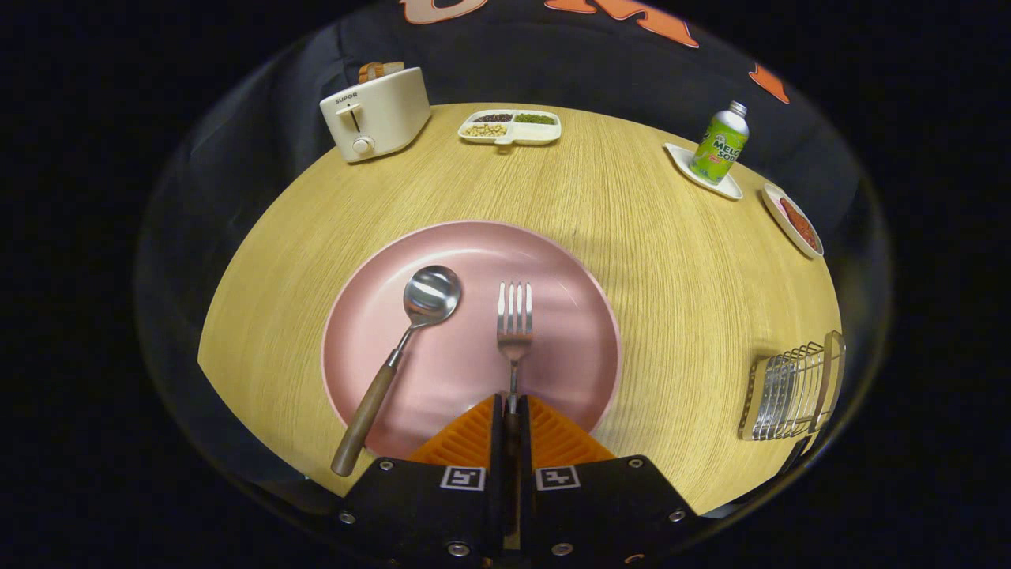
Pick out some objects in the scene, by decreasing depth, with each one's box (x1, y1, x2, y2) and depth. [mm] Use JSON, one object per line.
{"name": "white divided tray", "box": [458, 109, 562, 145], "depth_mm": 318}
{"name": "spoon with wooden handle", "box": [331, 266, 462, 477], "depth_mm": 190}
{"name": "pink plate", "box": [321, 221, 621, 458], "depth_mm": 171}

